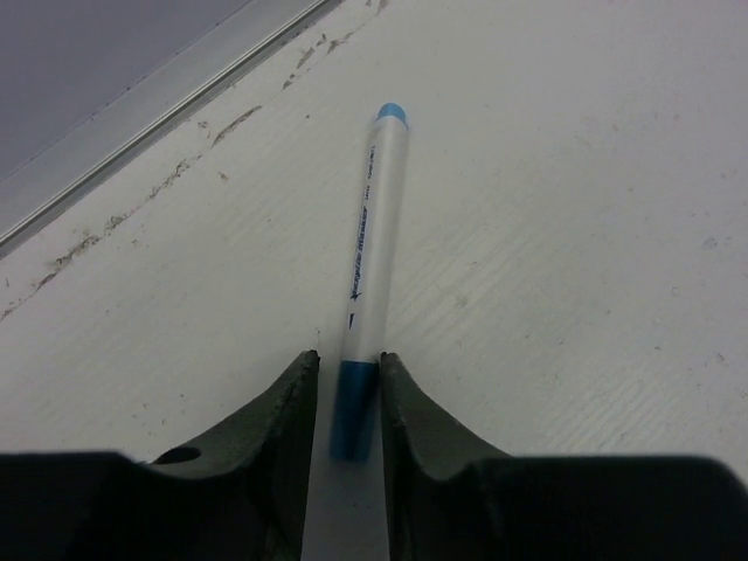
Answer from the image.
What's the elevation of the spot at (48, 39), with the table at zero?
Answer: 2.4 cm.
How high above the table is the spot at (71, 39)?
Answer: 2.0 cm.
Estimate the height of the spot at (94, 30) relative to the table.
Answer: 1.9 cm.
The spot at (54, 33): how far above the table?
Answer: 2.4 cm.
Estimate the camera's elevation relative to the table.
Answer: 15.4 cm.
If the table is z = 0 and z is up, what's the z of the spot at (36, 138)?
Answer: 0.0 cm.
